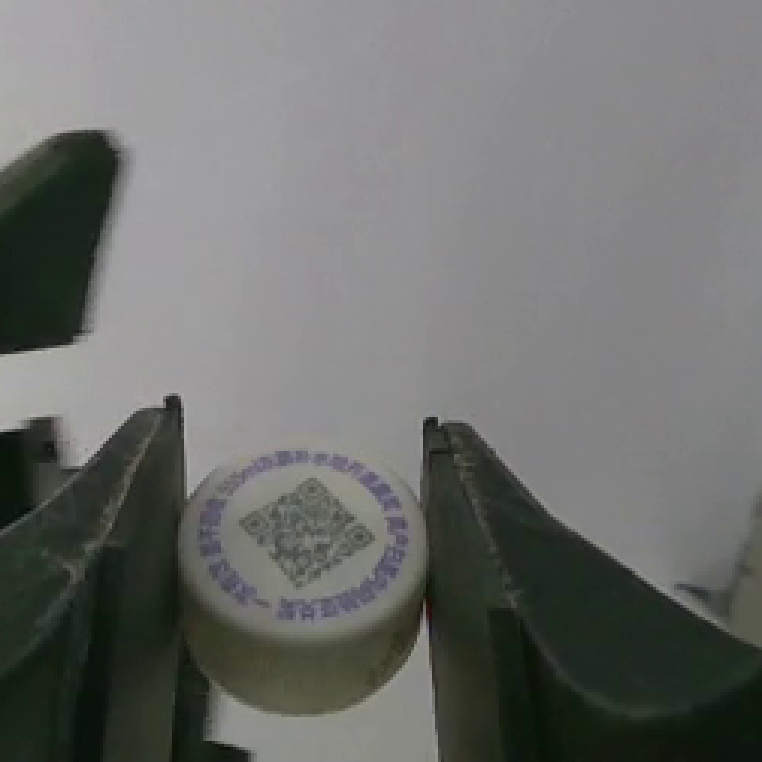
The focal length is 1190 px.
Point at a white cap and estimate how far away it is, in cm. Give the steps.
Pixel: (306, 548)
Opposite edges: (303, 449), (303, 712)
Size in the image = 712 - 449 = 263 px
Physical size ≈ 3.0 cm
Depth = focal length * physical size / size in the image = 1190 * 3.0 / 263 = 13.6 cm
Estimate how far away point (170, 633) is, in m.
0.12
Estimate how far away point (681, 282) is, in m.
0.82
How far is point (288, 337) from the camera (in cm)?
80.0
